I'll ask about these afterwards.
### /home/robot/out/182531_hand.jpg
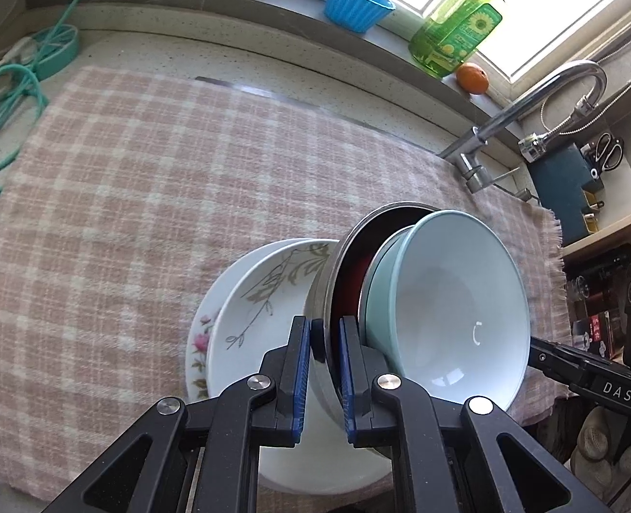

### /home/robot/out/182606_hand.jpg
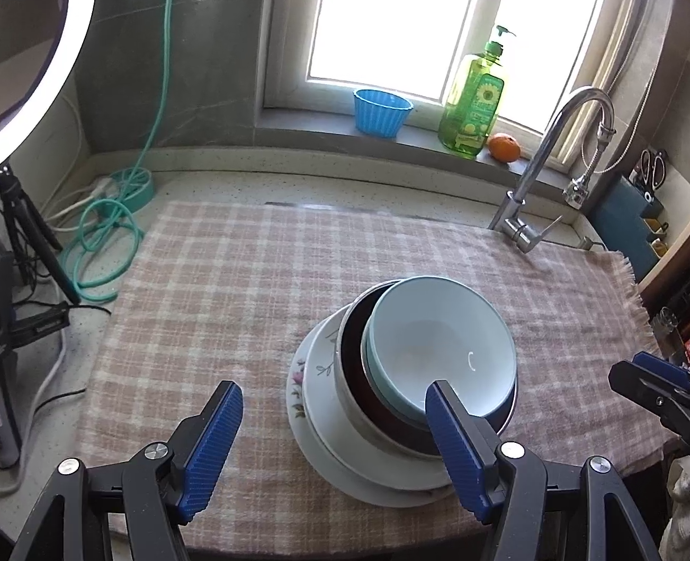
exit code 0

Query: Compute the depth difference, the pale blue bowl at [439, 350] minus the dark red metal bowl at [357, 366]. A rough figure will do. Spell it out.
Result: Three centimetres.
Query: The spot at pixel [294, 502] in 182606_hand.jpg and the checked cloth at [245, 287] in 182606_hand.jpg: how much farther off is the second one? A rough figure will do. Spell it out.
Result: Thirteen centimetres.
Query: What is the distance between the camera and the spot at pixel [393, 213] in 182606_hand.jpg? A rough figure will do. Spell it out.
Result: Fifty-six centimetres.
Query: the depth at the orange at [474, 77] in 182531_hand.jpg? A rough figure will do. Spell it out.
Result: Forty-five centimetres.
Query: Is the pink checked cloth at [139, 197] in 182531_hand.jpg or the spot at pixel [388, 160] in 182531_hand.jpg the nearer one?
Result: The pink checked cloth at [139, 197] in 182531_hand.jpg.
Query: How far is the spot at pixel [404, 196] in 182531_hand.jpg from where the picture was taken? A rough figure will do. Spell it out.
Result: Thirty-five centimetres.
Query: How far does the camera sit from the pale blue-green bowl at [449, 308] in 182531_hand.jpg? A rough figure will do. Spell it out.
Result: Sixteen centimetres.
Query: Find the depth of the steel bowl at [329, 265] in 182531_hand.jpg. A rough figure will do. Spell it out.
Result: Thirteen centimetres.
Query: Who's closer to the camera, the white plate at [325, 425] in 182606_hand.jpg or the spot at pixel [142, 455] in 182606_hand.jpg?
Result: The spot at pixel [142, 455] in 182606_hand.jpg.
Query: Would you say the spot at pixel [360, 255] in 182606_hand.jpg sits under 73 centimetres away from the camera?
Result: Yes.
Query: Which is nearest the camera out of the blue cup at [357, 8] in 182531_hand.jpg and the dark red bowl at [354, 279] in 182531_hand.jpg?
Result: The dark red bowl.
